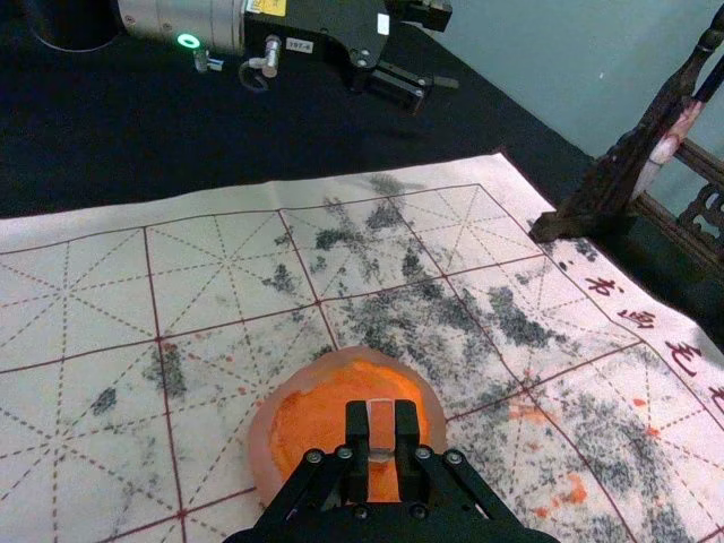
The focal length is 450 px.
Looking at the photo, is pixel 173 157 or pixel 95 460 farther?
pixel 173 157

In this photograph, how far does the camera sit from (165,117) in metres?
0.429

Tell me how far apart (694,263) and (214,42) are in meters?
0.415

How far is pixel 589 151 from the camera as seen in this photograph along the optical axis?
490mm

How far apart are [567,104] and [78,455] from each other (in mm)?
554

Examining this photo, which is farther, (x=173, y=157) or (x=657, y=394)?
(x=173, y=157)

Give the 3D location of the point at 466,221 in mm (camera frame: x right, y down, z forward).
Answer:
(92, -43, 380)

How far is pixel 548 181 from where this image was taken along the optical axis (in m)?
0.441

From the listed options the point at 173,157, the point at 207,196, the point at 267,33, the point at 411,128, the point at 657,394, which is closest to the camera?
the point at 657,394

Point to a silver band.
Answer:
[381,428]

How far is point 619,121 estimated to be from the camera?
1.496ft

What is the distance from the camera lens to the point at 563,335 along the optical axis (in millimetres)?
303

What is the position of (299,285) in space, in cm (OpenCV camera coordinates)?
(-4.1, 1.0, 30.3)

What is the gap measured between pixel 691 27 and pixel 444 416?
1.341 feet

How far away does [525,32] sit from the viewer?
54.9 cm

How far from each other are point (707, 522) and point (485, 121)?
42.2cm

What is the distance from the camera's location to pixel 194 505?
0.665ft

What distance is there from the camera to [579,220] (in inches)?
14.43
